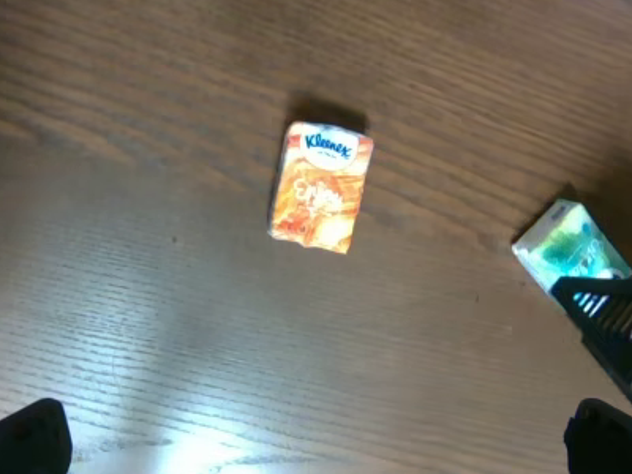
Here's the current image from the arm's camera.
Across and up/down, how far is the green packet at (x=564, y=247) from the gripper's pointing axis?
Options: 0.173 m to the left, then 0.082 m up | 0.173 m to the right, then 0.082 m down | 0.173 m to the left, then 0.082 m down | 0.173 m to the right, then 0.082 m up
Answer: 0.173 m to the right, then 0.082 m down
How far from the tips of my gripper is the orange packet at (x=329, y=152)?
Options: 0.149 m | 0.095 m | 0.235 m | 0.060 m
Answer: 0.235 m
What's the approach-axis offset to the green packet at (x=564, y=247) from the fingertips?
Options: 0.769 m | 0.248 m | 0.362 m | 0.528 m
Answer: 0.248 m
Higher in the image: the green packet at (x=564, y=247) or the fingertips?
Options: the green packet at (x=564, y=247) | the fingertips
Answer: the green packet at (x=564, y=247)
